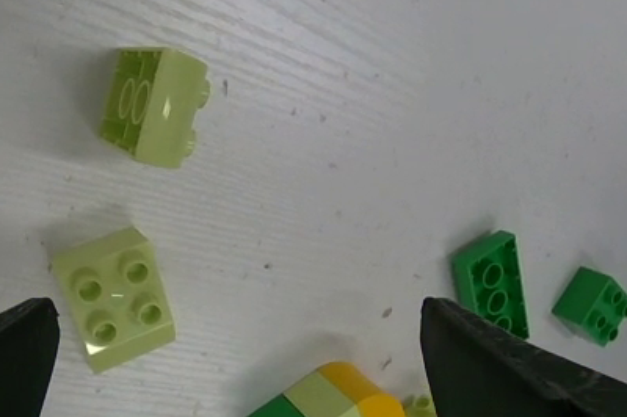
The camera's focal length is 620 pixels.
[request] To grasp the square green lego seen at (x=593, y=303), what opening width is needed, in millimeters? A rough figure will do.
[reply] Maybe 35 mm.
[request] Find the depth of the small pale yellow-green single-stud brick seen at (x=333, y=413). In millimeters, please. A rough figure will do.
[reply] About 251 mm.
[request] How far does the camera sit from the square green lego seen at (x=593, y=303), in millimeters? A rough figure will do.
[reply] Close to 328 mm.
[request] Estimate the distance that separates the small pale yellow-green single-stud brick seen at (x=333, y=413) and the square green lego seen at (x=593, y=303). In millimeters, please. A rough figure will do.
[reply] About 173 mm, straight-line.
